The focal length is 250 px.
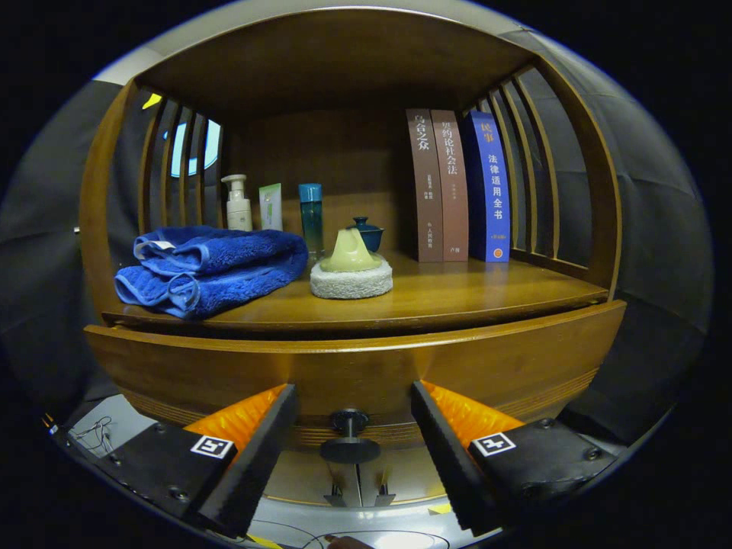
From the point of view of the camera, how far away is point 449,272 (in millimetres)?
268

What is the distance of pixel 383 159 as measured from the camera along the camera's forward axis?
1.451ft

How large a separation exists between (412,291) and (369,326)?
72 millimetres

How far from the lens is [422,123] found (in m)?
0.282

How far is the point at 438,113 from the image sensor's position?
0.278 m

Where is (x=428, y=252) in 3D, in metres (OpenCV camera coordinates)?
(0.084, -0.034, 0.331)

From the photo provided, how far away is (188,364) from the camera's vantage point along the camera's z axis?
0.364ft

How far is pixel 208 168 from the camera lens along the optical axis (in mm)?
383

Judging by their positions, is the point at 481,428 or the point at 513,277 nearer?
the point at 481,428

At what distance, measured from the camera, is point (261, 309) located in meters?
0.175

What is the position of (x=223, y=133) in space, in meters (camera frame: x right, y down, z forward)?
(-0.302, -0.357, 0.387)

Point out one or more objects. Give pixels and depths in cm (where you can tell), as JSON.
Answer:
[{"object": "cabinet", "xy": [594, 191]}, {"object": "white pump bottle", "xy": [237, 203], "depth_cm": 37.0}, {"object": "teal bottle", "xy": [311, 217], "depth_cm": 38.6}]

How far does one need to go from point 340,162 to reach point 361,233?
209 mm

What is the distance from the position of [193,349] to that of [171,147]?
359 millimetres

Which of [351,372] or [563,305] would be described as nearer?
[351,372]

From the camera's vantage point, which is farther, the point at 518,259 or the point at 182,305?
the point at 518,259

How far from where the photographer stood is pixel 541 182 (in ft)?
0.852

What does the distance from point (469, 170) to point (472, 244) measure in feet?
0.419
